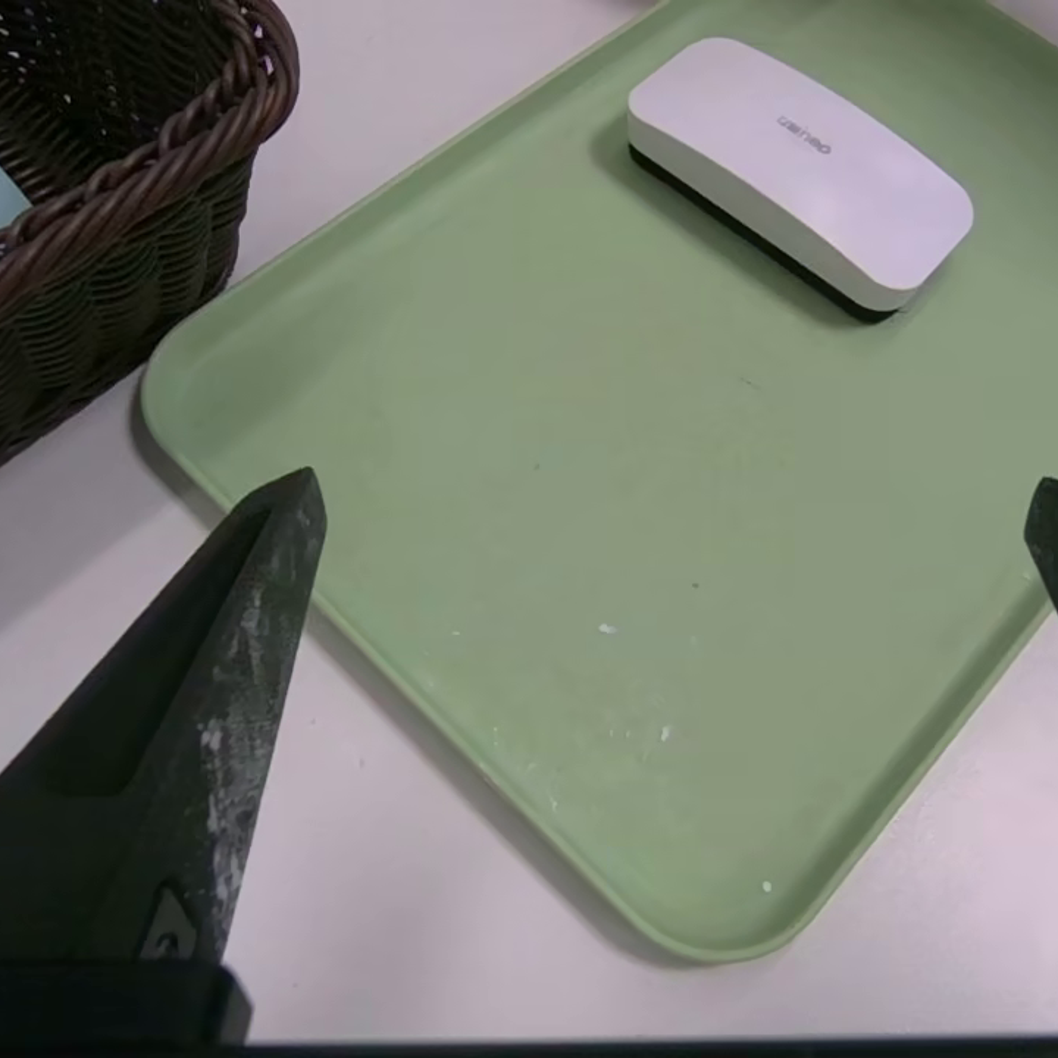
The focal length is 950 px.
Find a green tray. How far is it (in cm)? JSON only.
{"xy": [675, 570], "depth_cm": 30.0}
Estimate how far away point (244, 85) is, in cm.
24.3
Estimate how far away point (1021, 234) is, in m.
0.370
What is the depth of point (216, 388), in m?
0.315
